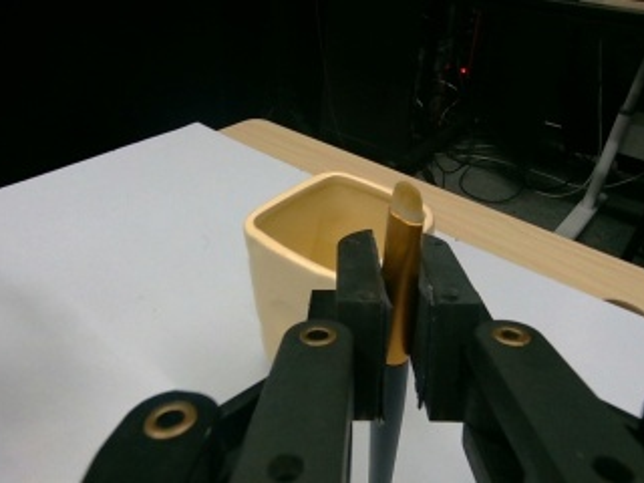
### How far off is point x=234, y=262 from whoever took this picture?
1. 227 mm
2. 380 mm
2.

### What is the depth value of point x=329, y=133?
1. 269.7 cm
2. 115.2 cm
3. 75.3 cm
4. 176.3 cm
4.

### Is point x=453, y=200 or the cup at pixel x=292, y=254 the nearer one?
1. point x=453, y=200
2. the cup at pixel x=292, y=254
2.

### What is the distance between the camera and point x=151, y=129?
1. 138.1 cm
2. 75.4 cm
1.

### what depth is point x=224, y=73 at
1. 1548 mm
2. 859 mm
1.

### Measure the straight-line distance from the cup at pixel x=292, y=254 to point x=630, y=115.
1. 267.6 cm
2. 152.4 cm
2.

